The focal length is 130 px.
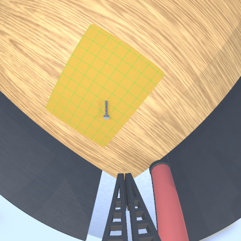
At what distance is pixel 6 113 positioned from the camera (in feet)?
2.081

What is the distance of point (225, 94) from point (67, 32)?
1.855 feet

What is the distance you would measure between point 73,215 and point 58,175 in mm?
243

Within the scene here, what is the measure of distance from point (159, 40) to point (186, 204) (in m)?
0.633

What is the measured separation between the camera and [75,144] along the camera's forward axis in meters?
0.487

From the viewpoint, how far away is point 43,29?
30.8 centimetres

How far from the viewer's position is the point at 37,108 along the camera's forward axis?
0.429 meters

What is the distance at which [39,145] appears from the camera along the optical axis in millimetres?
697

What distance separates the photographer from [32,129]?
73.0 cm

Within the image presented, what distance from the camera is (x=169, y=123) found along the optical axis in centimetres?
43.1

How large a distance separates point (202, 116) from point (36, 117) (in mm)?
620

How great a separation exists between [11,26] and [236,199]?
3.389 ft

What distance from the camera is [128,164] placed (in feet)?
1.689

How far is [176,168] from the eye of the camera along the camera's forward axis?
0.659m

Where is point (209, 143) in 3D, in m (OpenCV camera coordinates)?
(0.455, 0.117, 0.569)

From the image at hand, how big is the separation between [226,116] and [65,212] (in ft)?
3.121

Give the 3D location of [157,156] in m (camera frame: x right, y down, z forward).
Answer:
(0.146, 0.138, 0.492)

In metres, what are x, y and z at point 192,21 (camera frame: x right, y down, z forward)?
(0.227, -0.295, 0.285)
